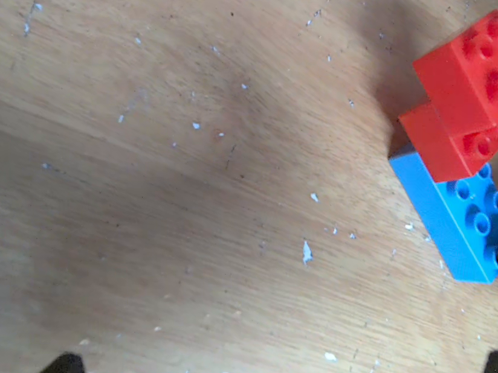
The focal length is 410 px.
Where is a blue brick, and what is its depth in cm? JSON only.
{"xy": [464, 211], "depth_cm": 18.0}
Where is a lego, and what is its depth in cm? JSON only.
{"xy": [476, 75], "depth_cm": 14.4}
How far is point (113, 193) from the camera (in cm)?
13.8
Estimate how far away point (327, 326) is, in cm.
16.3
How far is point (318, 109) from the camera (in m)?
0.179
